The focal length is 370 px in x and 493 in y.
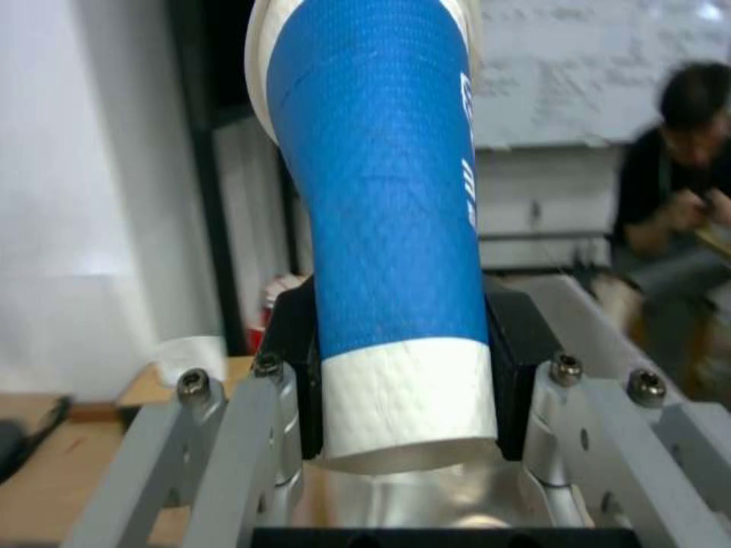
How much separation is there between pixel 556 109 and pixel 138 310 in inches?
98.96

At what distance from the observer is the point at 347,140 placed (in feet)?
0.306

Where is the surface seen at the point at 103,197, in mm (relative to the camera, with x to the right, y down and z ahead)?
(-449, -103, 624)

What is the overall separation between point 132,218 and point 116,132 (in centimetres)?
11.2

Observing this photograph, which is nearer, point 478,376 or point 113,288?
point 478,376

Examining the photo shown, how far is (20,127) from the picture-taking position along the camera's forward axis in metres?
0.595

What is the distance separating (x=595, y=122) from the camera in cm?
239.1

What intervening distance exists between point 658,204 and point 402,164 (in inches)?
74.35

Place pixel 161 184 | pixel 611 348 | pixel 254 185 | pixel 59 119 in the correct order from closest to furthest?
pixel 611 348 → pixel 59 119 → pixel 161 184 → pixel 254 185

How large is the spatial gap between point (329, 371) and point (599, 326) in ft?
0.984

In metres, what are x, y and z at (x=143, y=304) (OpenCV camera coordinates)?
(-0.414, 0.037, 0.682)

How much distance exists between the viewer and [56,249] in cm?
65.9

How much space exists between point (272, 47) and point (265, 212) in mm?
1058

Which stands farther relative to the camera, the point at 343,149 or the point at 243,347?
the point at 243,347

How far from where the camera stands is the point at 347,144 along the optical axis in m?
0.093

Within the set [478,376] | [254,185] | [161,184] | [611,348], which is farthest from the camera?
[254,185]

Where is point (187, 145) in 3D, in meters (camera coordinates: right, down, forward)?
(-0.385, -0.214, 0.791)

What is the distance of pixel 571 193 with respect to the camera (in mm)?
2700

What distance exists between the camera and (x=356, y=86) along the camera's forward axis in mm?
94

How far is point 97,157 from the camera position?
603 millimetres

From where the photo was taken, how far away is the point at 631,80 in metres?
2.302

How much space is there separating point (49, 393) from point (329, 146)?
95.0 centimetres
